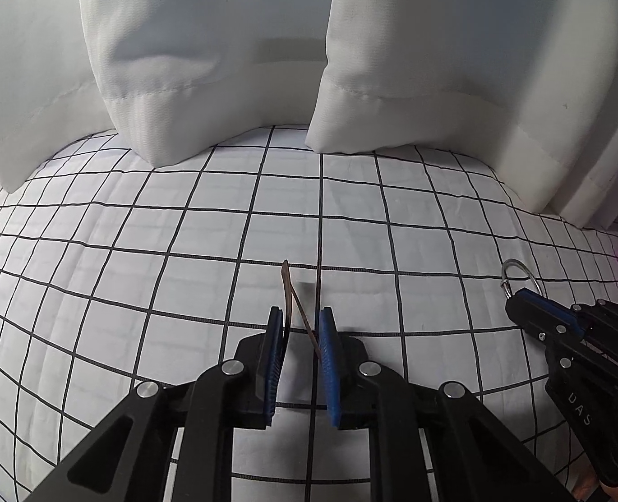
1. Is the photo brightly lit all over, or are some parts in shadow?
Some parts are in shadow
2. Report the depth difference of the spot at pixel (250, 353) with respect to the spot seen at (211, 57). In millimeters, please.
-61
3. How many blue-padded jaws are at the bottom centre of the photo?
There are two blue-padded jaws at the bottom centre.
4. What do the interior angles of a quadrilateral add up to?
360 degrees
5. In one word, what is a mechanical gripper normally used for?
Grasping
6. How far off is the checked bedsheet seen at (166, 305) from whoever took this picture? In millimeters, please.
135
